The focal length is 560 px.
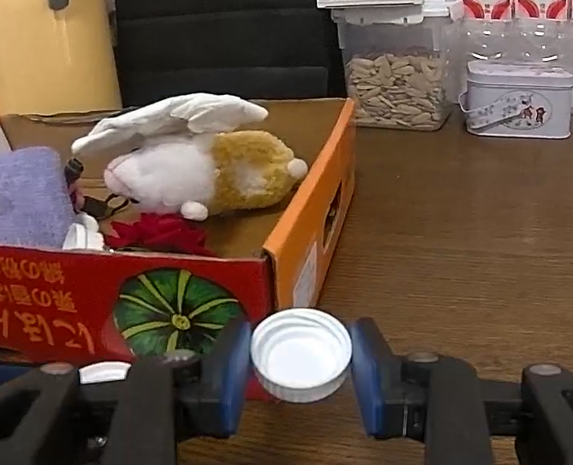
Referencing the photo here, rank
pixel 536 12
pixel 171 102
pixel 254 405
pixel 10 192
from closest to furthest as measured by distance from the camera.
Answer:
pixel 254 405 < pixel 171 102 < pixel 10 192 < pixel 536 12

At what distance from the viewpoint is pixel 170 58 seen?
60.9 cm

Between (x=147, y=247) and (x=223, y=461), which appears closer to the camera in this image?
(x=223, y=461)

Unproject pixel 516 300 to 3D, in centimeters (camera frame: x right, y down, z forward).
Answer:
(11.9, 3.6, 27.4)

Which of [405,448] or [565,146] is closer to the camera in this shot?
[405,448]

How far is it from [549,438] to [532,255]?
26.4cm

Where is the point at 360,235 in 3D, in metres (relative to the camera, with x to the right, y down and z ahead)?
(0.047, 0.002, 0.356)

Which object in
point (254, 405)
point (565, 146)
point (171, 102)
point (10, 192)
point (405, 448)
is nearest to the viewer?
point (405, 448)

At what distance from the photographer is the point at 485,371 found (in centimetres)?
22.9

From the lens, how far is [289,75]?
57.0cm

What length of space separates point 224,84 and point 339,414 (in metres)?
0.456

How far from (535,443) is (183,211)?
24.8cm

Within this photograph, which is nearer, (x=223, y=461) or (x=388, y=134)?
(x=223, y=461)

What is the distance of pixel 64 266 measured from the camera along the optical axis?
8.39 inches

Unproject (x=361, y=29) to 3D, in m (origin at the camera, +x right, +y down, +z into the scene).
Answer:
(0.072, -0.195, 0.512)

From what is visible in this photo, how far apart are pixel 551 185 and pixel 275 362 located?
1.149 ft

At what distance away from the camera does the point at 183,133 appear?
12.07 inches

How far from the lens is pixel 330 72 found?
1.836 ft

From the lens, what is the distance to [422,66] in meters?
0.509

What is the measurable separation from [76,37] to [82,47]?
0.041 feet

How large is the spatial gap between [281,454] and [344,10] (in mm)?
423

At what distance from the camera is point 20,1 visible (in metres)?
0.470

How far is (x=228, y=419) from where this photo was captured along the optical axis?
3.75 inches
